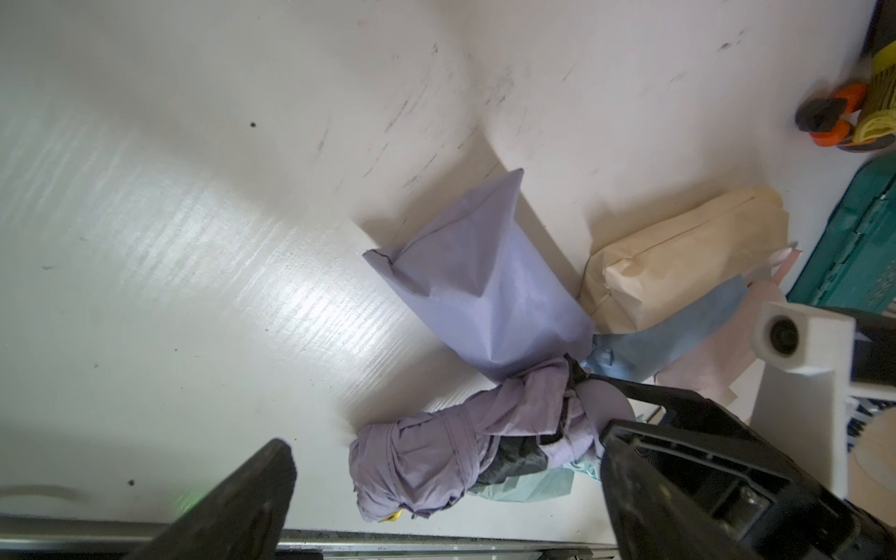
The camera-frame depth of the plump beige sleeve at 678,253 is 8.0 inches.
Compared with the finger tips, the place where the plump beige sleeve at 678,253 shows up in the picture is higher.
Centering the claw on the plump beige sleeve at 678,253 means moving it 6.0 inches right and 0.4 inches up.
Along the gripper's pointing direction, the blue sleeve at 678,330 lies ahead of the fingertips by 5.9 inches.
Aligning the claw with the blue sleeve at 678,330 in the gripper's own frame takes 7.5 inches right and 2.5 inches down.
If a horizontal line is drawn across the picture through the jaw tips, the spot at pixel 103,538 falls below it.
